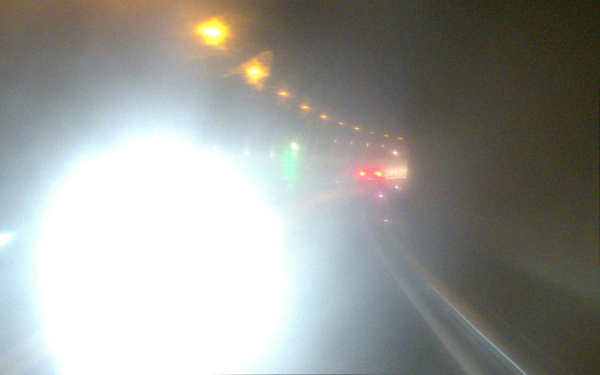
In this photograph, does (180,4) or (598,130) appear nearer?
(598,130)

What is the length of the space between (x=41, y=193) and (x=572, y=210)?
18334 millimetres

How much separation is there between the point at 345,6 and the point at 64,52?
847 centimetres

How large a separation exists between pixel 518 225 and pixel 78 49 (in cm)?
1692

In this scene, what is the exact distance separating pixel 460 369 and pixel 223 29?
62.5ft

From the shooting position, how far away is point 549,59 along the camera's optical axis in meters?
13.4

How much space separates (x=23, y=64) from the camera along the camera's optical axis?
83.4 feet

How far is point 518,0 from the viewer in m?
14.3

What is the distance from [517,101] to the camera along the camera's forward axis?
52.9ft

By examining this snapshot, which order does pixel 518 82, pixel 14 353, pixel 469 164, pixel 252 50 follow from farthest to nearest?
pixel 252 50 → pixel 469 164 → pixel 518 82 → pixel 14 353

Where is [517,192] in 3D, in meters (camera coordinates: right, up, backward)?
(3.29, -0.12, -16.08)

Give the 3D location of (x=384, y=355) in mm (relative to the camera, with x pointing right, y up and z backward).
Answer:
(722, -1418, -8893)

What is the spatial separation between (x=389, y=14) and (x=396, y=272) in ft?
30.0

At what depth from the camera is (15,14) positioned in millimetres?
22966

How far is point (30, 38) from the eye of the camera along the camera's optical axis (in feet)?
81.8

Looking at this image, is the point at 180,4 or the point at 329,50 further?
the point at 329,50

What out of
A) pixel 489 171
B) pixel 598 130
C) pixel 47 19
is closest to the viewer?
pixel 598 130

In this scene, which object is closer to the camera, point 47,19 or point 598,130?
point 598,130

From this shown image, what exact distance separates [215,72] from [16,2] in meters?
18.8

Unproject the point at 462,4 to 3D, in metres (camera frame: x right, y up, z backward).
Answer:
(2.87, 3.12, -18.76)

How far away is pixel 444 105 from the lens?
1062 inches

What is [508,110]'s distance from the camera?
16833 mm

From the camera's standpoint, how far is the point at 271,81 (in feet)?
141
